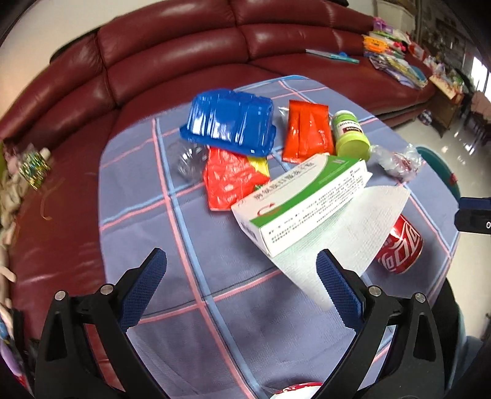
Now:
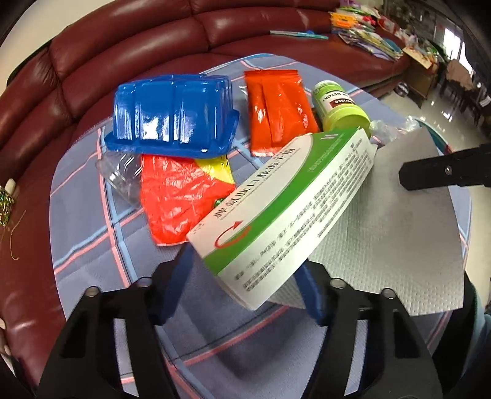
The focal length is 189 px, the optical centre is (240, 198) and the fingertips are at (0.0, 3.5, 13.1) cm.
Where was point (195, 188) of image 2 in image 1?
[244, 175]
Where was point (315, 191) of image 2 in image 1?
[319, 195]
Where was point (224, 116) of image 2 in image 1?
[269, 130]
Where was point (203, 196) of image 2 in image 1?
[248, 181]
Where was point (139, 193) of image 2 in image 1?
[202, 172]
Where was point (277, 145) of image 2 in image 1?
[302, 157]
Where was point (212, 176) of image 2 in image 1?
[256, 169]
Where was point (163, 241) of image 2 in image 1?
[216, 207]
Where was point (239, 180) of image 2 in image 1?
[272, 175]
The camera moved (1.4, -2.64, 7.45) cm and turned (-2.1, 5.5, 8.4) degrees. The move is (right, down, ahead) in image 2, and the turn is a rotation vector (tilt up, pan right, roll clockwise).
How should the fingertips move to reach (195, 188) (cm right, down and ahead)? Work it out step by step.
Match in image 1: (244, 175)
Lens distortion: small
With the camera's turn undone = (244, 175) rotated by (2.1, -5.5, -8.4) degrees = (222, 169)
Parallax in x = 222 - 195 = 27 px
Pixels from centre = 222 - 240 = -18 px
Depth = (focal length * move right - pixels from centre * move ahead) / parallax = (189 * 1.4 - (-18) * 7.45) / 27 = (264.6 - (-134.1)) / 27 = 398.7 / 27 = 14.8 cm
Right of the camera = (x - centre x) * depth / focal length = (195 - 240) * 14.8 / 189 = -3.5 cm
Down from the camera = (y - centre y) * depth / focal length = (188 - 198) * 14.8 / 189 = -0.8 cm
From the fingertips = (right, down, depth) - fingertips = (-3.5, -0.8, 14.8) - (0.0, 3.5, 13.1) = (-3.5, -4.3, 1.7) cm
Would closing now pinch that exact spot? no
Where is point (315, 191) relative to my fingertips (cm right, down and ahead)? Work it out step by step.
Match in image 1: (319, 195)
Lens distortion: small
With the camera's turn undone = (319, 195) rotated by (2.1, -5.5, -8.4) degrees = (297, 178)
Parallax in x = 297 - 315 = -18 px
Pixels from centre = 297 - 240 = 57 px
Depth = (focal length * move right - pixels from centre * move ahead) / parallax = (189 * 1.4 - 57 * 7.45) / (-18) = (264.6 - 424.65) / (-18) = -160.05 / (-18) = 8.9 cm
Right of the camera ≈ 3.7 cm
Down from the camera ≈ -0.4 cm
From the fingertips = (right, down, depth) - fingertips = (3.7, -0.4, 8.9) - (0.0, 3.5, 13.1) = (3.7, -3.9, -4.2) cm
Would closing now pinch that exact spot? no
